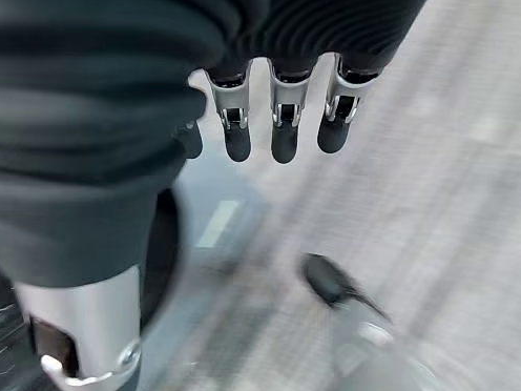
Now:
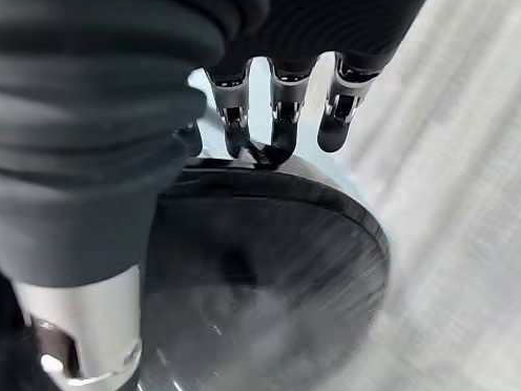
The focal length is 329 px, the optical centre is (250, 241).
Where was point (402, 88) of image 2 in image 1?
hidden
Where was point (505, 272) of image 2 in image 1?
[334, 256]
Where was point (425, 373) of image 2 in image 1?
[274, 331]
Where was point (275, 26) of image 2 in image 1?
on the gripper
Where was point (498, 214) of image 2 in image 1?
[335, 212]
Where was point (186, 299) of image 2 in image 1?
hidden
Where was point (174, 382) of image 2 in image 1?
hidden
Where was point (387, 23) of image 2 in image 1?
on the gripper
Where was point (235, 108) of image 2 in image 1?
on the gripper
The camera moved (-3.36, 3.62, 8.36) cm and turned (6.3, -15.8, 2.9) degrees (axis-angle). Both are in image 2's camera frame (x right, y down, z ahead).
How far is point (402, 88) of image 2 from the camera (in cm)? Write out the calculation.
Match in image 1: hidden, so can't triangulate
Depth ≈ 61.2 cm
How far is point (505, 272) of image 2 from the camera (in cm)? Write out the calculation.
Match in image 1: (334, 256)
Lens distortion: small
Corrected for the turn = (334, 256) rotated by (-6.3, 15.8, -2.9) degrees = (444, 289)
Shift in x = 444 - 505 = -61 px
Pixels from centre = 444 - 250 = 194 px
Depth = (focal length × move right - pixels from centre × move ahead) / shift = (329 × (-3.36) - 194 × 8.36) / (-61) = (-1105.44 - 1621.84) / (-61) = -2727.28 / (-61) = 44.7 cm
